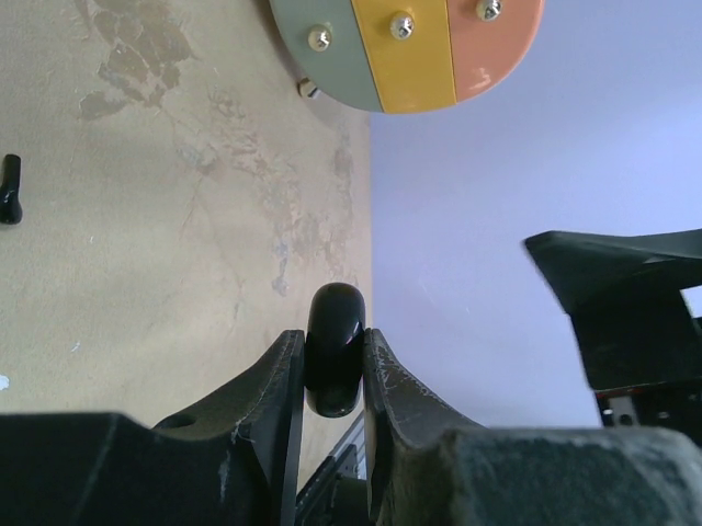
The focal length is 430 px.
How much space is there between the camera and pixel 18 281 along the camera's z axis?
199 mm

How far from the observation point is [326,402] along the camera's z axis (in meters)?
0.143

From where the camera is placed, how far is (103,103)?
0.795ft

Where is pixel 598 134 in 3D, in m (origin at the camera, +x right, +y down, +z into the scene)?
(0.396, -0.217, 0.692)

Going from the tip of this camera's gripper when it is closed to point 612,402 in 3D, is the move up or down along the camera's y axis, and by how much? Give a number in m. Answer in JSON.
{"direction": "down", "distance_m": 0.039}

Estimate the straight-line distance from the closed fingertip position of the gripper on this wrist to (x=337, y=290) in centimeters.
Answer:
1.7

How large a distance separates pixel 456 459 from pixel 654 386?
0.206 meters

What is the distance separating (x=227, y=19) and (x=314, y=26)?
79 millimetres

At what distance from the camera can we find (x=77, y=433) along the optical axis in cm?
3.3

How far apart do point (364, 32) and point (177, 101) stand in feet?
0.617

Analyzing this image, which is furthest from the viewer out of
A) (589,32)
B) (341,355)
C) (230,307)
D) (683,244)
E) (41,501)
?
(589,32)

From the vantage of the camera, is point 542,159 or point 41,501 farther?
point 542,159

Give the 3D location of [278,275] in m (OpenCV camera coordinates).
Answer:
(-0.082, 0.009, 0.445)

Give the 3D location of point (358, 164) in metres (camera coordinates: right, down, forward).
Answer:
(0.003, -0.168, 0.705)

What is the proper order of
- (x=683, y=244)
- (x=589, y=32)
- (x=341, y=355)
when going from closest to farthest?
(x=341, y=355) → (x=683, y=244) → (x=589, y=32)

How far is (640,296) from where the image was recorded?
0.194 metres

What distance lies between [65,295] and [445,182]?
644mm

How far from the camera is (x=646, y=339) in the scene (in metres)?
0.194

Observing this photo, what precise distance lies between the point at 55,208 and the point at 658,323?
0.983ft

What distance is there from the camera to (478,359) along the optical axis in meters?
0.770

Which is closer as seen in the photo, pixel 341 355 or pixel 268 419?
pixel 268 419

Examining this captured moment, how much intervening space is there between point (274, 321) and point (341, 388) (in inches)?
12.08

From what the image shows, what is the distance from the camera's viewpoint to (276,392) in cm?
9.0

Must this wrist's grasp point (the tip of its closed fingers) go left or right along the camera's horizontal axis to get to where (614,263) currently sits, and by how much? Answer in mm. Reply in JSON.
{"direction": "right", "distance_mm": 114}

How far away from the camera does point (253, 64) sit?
0.395 meters

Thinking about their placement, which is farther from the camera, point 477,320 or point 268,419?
point 477,320

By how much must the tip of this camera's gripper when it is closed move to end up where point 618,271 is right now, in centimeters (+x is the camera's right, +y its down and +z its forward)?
(11.8, -2.3, 3.0)
